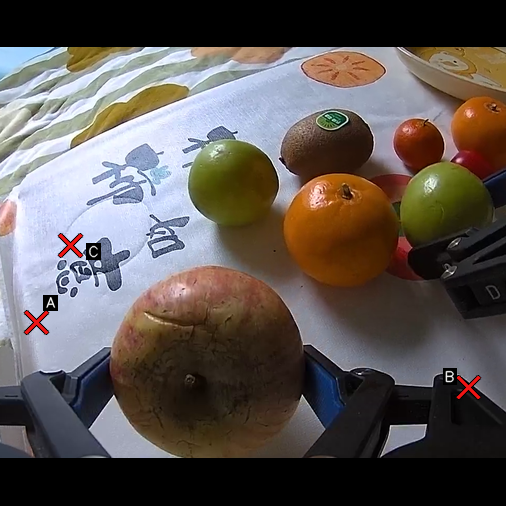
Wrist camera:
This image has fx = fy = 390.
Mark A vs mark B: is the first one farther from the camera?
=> Yes.
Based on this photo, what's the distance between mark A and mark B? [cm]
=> 23.5 cm.
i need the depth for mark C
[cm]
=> 25.5 cm.
